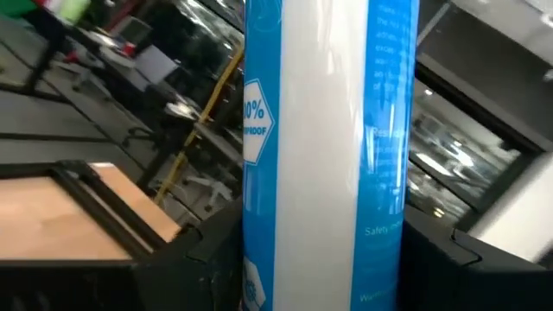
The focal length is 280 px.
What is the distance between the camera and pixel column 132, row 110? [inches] 135.7
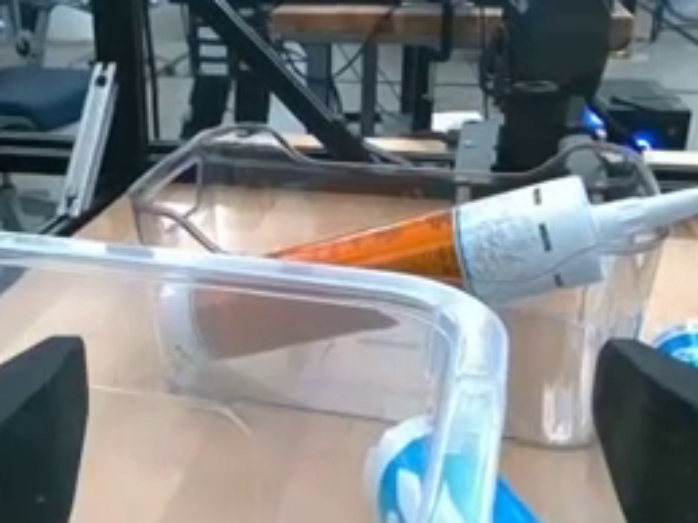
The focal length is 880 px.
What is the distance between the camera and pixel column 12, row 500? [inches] 3.1
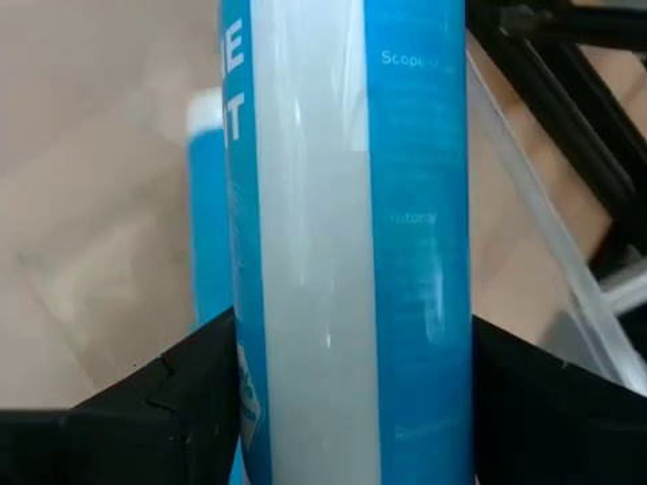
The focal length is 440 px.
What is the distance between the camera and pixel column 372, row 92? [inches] 2.7
